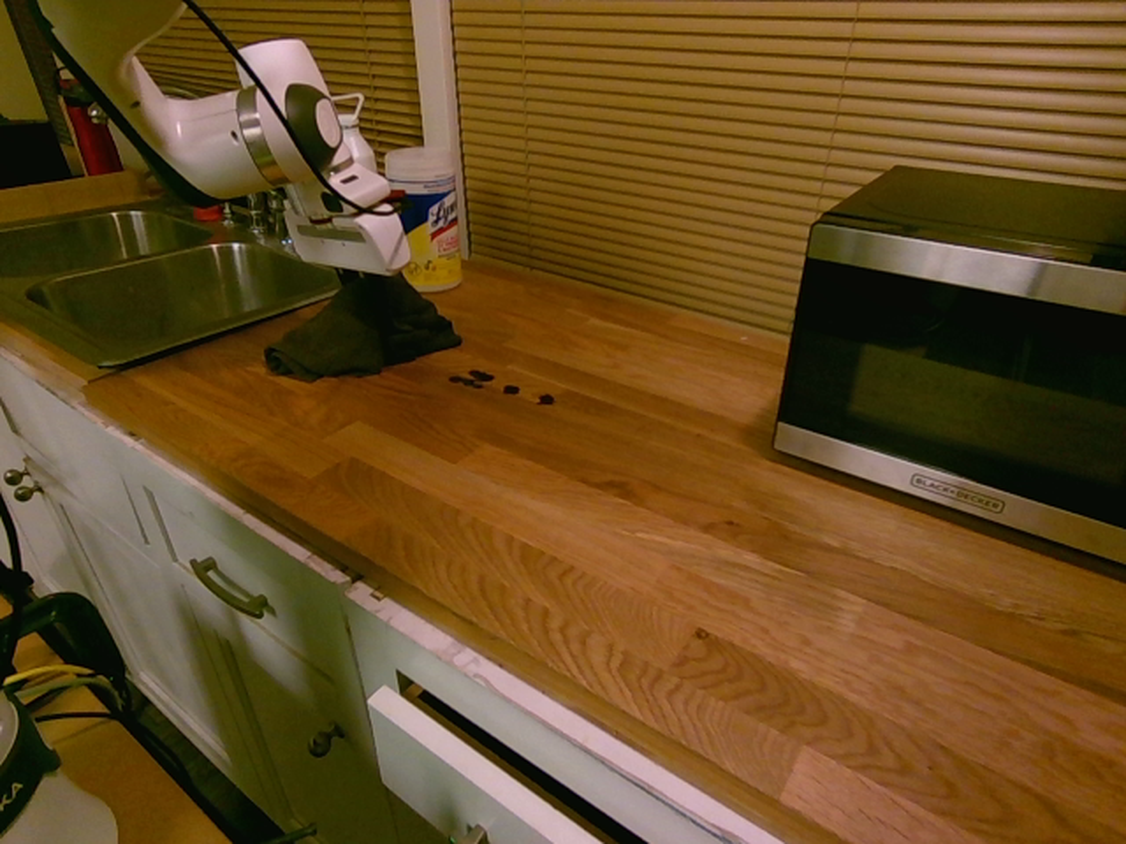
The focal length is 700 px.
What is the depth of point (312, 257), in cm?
89.8
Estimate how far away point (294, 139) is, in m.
0.664
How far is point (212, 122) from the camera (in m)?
0.658
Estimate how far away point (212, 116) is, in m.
0.659
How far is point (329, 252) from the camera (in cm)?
86.2
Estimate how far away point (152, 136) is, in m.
0.629
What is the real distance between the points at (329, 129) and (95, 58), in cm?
21.3
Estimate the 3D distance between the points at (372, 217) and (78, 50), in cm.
30.0
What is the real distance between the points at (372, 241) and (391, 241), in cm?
2.3
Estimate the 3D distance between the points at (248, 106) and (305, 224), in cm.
21.8
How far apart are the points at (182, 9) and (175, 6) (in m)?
0.011
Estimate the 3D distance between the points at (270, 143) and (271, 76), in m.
0.072
